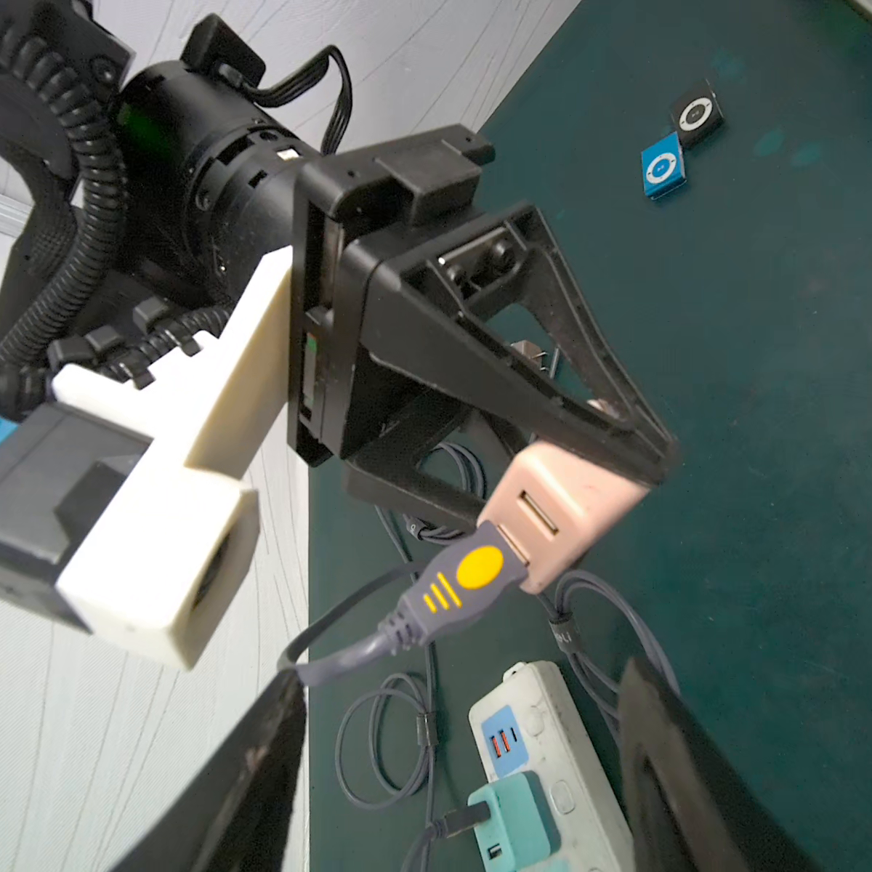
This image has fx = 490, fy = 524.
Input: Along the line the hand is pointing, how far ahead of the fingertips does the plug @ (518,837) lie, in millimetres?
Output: Still 90 millimetres.
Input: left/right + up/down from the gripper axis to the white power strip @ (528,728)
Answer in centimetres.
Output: Shift 5.9 centimetres to the right and 23.4 centimetres down.
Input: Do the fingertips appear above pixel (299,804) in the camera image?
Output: Yes.
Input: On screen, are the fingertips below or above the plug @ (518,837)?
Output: The fingertips appear above the plug @ (518,837) in the picture.
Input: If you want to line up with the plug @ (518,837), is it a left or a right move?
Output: Pretty sure it's right.
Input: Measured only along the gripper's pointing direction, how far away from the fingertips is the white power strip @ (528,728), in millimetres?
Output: Roughly 144 millimetres.
